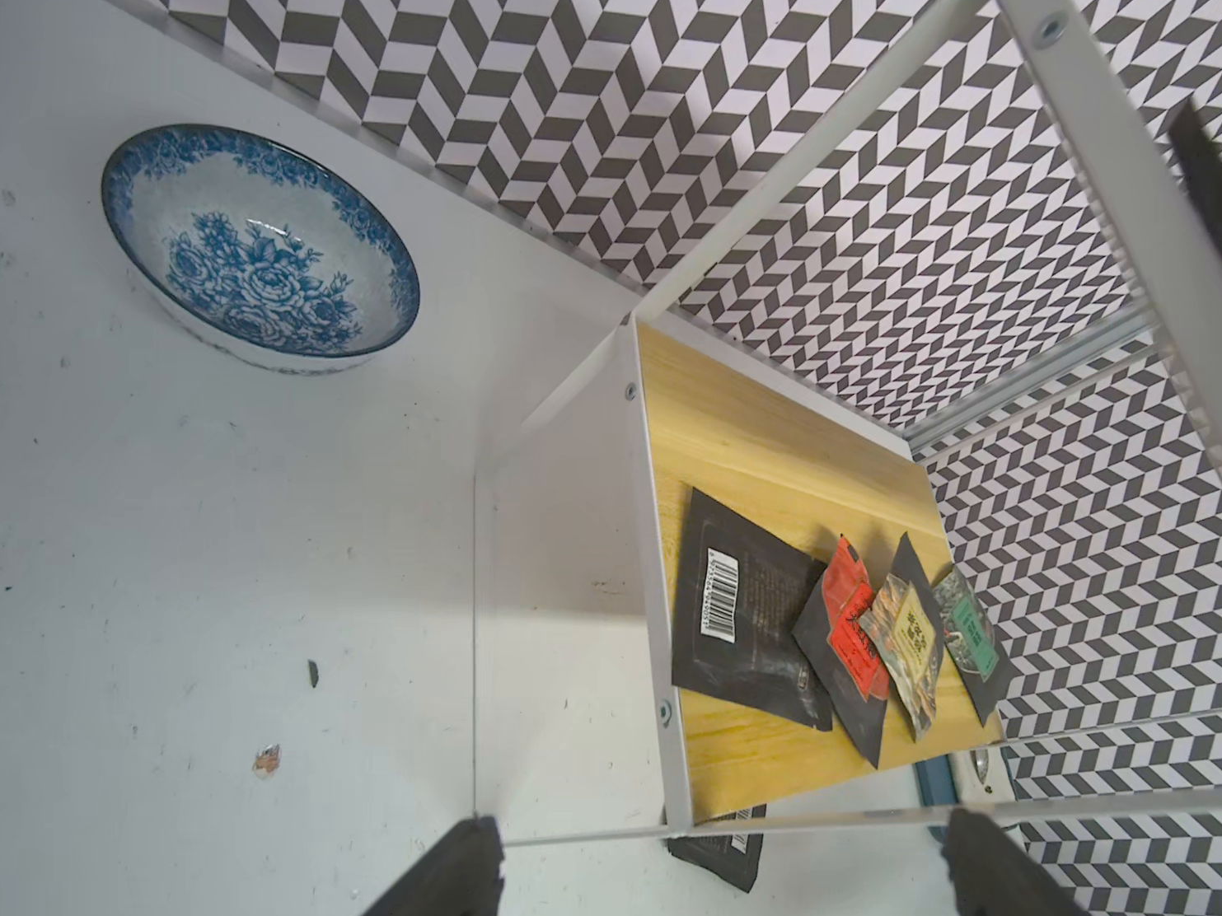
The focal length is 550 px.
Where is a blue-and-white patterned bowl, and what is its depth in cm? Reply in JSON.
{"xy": [269, 258], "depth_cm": 29.4}
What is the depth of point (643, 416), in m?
0.238
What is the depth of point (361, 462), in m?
0.312
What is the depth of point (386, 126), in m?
0.395
